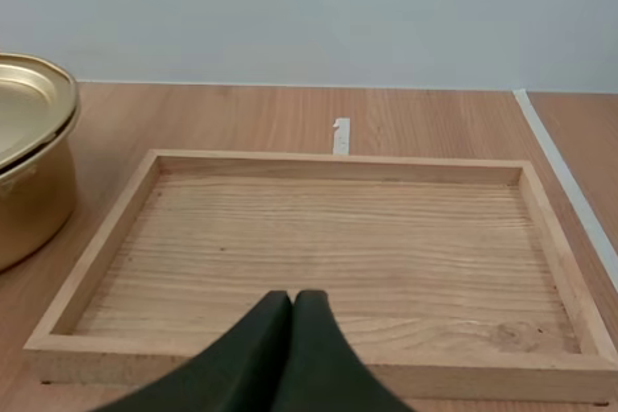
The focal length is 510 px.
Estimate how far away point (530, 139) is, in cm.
41.1
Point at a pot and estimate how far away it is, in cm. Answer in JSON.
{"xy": [4, 110], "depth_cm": 29.3}
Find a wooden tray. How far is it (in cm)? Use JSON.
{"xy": [443, 260], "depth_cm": 28.9}
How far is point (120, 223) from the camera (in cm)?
29.2
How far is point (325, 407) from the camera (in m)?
0.063
